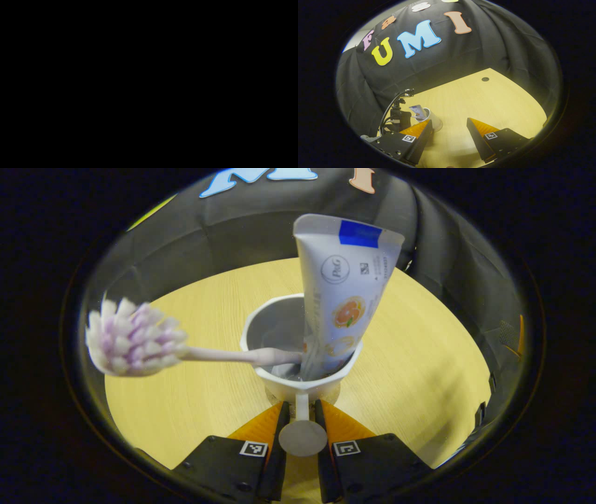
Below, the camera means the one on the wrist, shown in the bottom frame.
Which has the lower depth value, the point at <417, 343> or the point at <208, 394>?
point at <208, 394>

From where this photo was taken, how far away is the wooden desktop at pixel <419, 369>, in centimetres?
22.7

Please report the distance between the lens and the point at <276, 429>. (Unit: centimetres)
9.0

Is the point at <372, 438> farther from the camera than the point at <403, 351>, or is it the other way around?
point at <403, 351>

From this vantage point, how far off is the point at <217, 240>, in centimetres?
32.3

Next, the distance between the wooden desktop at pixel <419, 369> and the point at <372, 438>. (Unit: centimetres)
25.8

